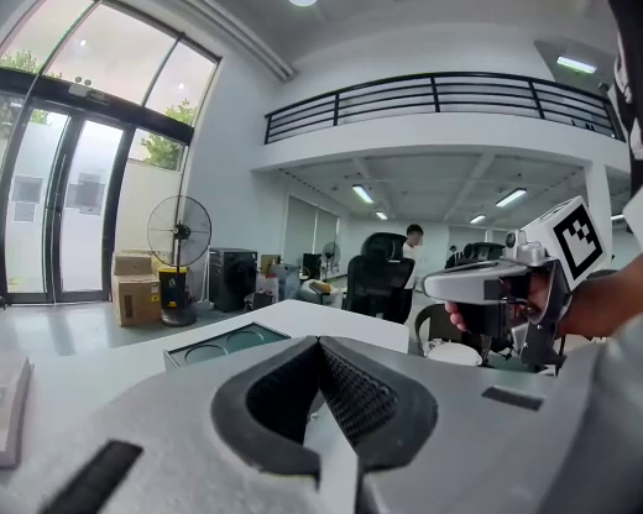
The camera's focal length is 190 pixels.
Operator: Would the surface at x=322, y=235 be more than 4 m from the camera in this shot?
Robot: Yes
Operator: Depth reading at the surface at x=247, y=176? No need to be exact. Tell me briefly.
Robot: 3.3 m from the camera.
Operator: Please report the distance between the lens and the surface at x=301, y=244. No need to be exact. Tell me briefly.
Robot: Approximately 5.3 m.
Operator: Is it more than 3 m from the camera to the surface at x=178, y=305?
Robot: No
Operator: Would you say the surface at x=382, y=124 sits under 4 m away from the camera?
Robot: Yes
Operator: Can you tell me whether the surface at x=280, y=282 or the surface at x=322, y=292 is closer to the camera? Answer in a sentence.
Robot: The surface at x=322, y=292 sits closer.
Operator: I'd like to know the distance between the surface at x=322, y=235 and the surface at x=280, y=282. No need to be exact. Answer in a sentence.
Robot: The distance is about 2.9 m.
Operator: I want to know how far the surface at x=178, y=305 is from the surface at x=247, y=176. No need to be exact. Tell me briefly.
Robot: 2.6 m or so.
